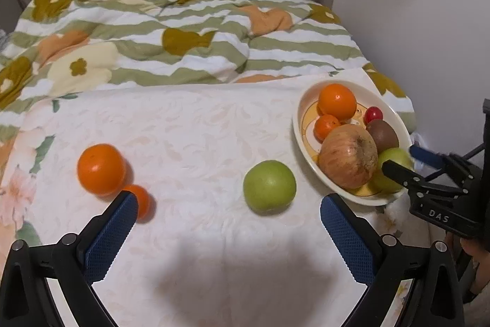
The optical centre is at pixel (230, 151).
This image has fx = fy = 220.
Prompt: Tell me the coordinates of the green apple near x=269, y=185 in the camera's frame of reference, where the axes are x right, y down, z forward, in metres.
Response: 0.036, 0.050, 0.192

